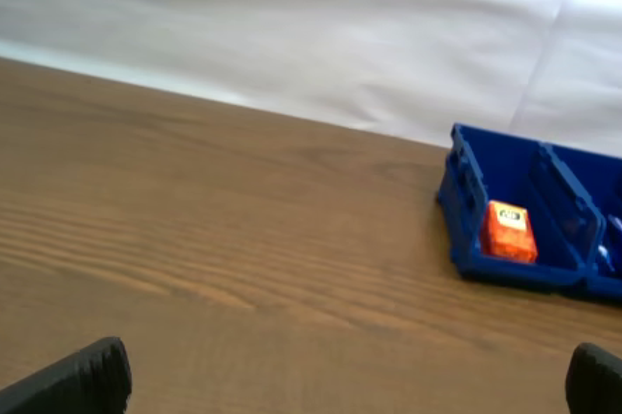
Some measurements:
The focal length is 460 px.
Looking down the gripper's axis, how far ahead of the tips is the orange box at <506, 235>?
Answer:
about 0.264 m
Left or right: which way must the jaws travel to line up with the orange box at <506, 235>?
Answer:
right
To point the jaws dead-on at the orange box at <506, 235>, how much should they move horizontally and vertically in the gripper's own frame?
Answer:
right 0.123 m and down 0.120 m
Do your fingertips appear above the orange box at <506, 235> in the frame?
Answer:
no
